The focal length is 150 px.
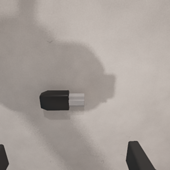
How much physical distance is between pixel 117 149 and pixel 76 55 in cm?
12.6

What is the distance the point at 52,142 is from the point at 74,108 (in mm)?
55

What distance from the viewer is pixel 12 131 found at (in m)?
0.165

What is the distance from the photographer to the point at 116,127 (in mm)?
166

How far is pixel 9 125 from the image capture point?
162mm

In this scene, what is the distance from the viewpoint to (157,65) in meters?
0.138

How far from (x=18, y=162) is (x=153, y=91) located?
0.184m

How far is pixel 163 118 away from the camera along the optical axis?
6.39 inches

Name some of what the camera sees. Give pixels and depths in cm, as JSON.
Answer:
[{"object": "plug", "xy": [60, 100], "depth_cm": 13.6}]

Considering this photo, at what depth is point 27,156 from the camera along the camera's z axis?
0.181 metres

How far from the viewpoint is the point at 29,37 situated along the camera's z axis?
0.411 feet

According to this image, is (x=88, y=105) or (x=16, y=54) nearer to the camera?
(x=16, y=54)

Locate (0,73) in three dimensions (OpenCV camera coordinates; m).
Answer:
(-0.081, -0.011, 0.137)

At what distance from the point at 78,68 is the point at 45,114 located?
2.48 inches

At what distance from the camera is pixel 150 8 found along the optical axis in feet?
0.390

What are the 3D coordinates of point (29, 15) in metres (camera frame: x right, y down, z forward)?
(-0.046, -0.057, 0.118)
